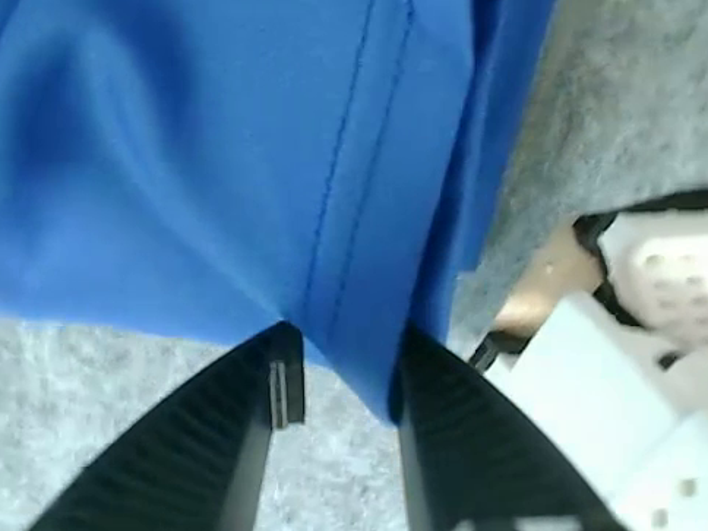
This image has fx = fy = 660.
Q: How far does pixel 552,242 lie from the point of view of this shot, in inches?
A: 8 in
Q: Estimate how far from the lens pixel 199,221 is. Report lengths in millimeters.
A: 149 mm
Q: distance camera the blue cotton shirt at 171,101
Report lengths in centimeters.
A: 14 cm
